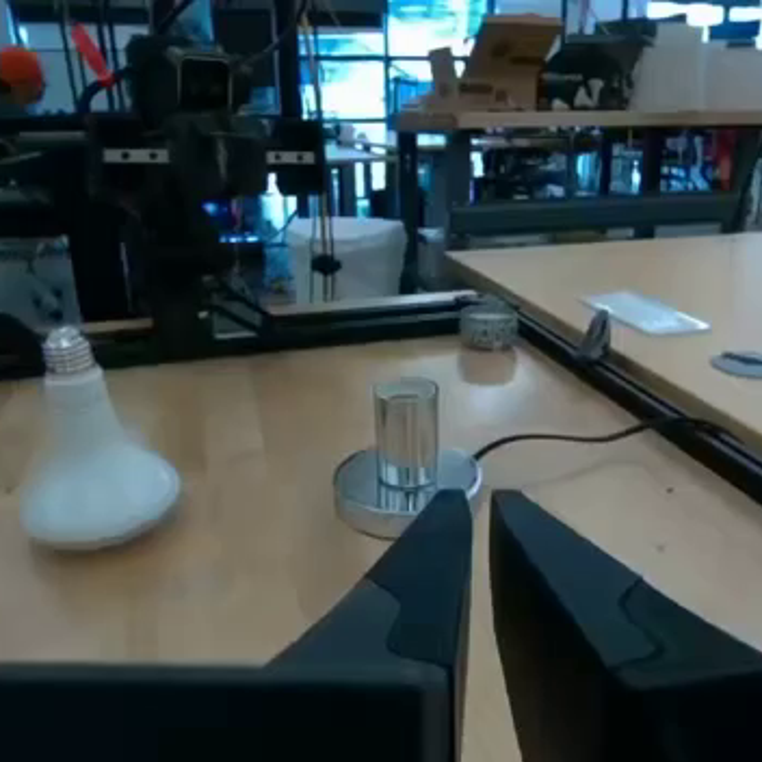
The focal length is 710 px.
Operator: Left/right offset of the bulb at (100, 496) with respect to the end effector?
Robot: That's 7.3 inches to the left.
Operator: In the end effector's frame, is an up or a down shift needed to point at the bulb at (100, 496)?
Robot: Shift down.
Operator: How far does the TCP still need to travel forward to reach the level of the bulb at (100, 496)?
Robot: 10.1 inches.
